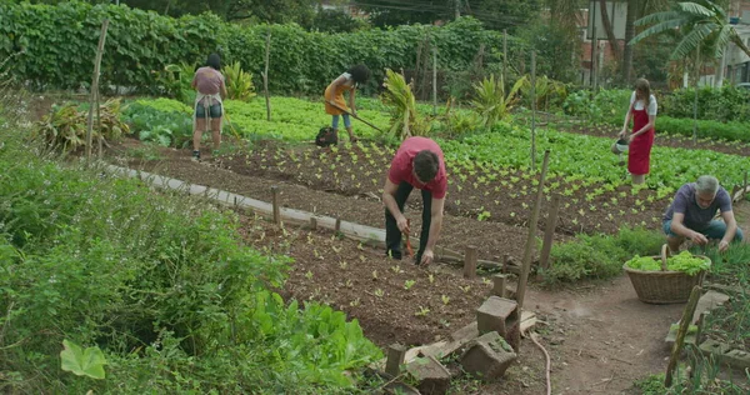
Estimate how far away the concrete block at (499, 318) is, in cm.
577.7
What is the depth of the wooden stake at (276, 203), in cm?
845.3
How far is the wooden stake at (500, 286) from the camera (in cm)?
621.1
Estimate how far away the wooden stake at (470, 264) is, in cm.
713.3
